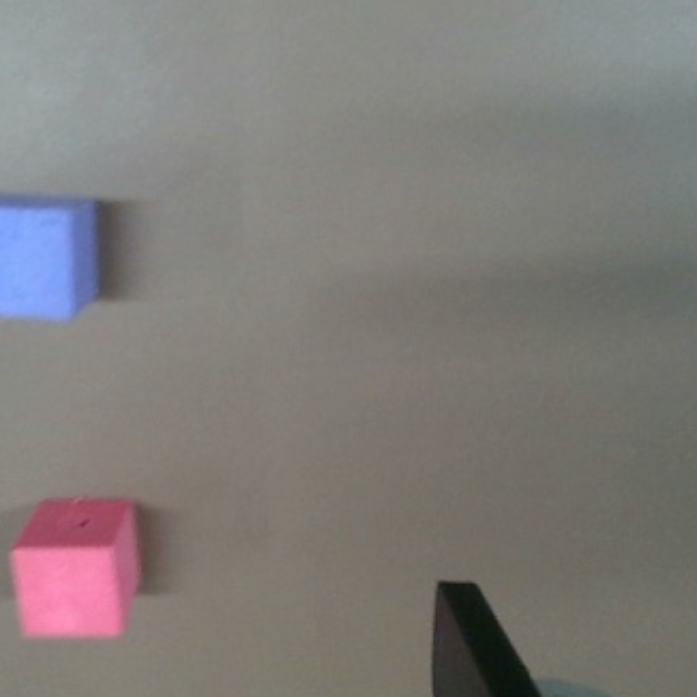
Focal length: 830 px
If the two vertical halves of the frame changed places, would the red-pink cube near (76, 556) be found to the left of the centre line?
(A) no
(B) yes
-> A
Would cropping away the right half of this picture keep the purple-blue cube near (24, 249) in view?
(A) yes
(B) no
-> A
